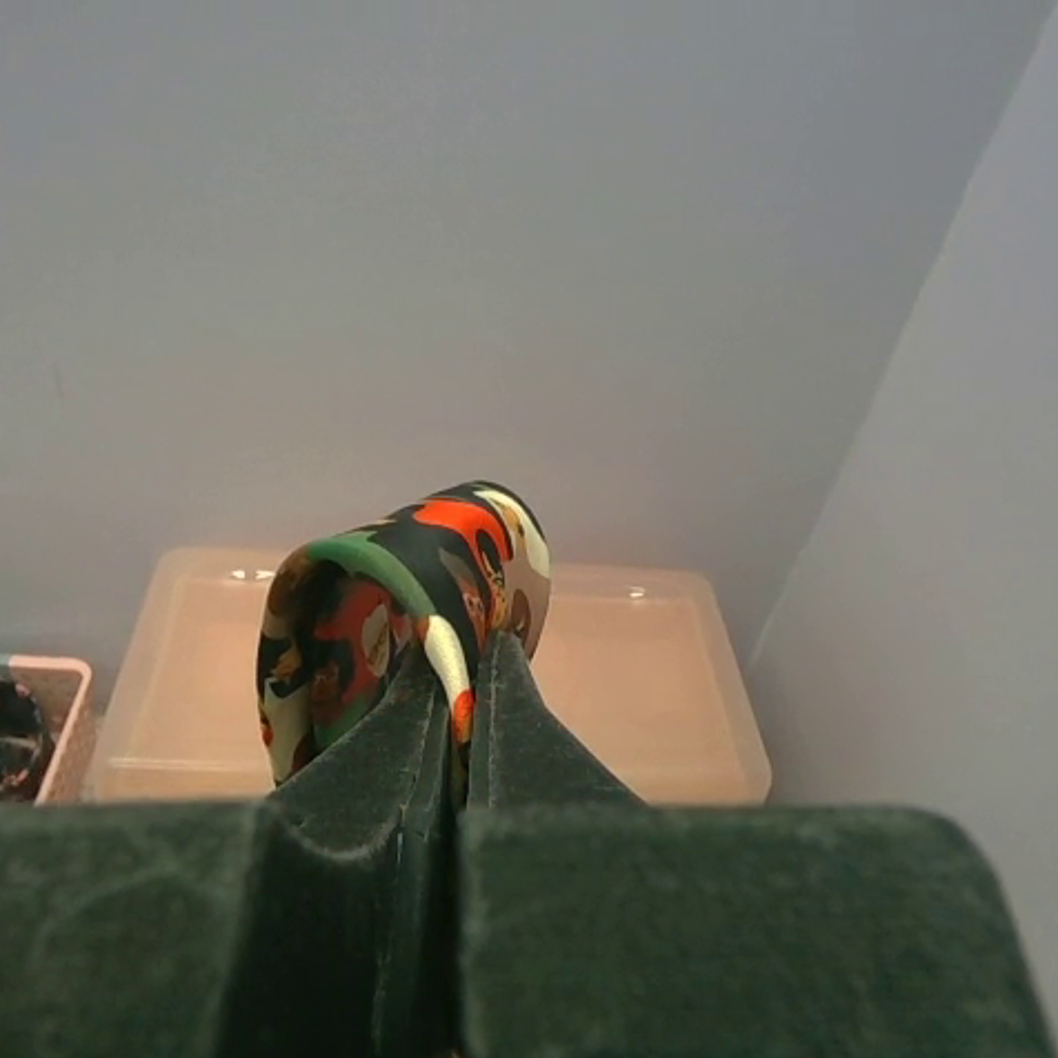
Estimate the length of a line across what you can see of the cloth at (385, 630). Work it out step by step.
True size ≈ 5.4 cm
Endpoints: (259, 654), (547, 601)
Size in pixels = √((547 − 259)² + (654 − 601)²) = 293 px
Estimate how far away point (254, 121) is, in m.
0.432
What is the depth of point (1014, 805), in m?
0.451
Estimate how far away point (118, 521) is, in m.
0.603
